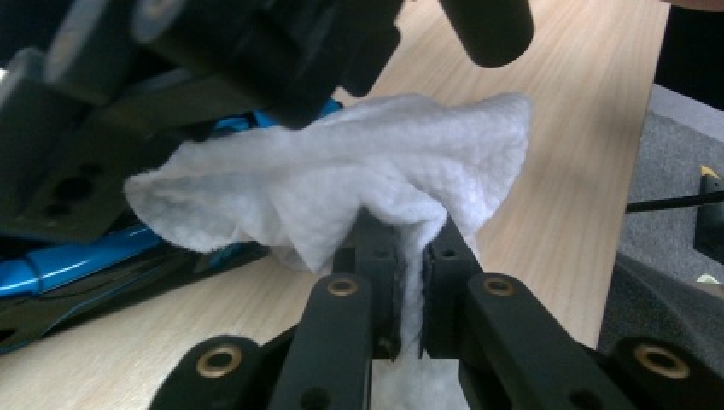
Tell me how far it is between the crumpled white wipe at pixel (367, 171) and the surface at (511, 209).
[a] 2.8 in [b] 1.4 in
a
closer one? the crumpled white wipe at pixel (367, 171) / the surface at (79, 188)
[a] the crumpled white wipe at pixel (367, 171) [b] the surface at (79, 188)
b
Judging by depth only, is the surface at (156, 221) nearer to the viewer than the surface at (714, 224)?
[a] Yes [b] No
a
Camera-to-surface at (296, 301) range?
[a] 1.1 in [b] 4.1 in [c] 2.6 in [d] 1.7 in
b
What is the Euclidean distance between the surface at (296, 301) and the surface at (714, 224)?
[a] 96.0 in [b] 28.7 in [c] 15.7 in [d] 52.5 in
d
